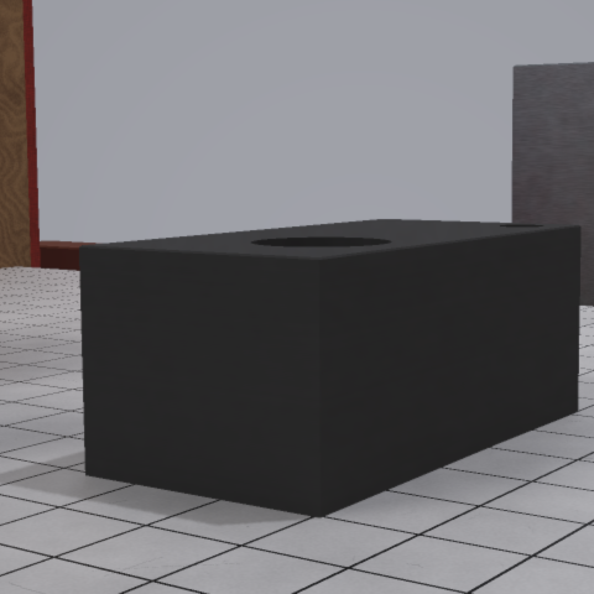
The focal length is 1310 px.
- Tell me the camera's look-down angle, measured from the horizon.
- 6°
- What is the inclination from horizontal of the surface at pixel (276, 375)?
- 90°
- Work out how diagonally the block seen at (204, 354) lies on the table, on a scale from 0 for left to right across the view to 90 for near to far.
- 54°
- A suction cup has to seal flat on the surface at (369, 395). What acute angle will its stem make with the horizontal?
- 0°
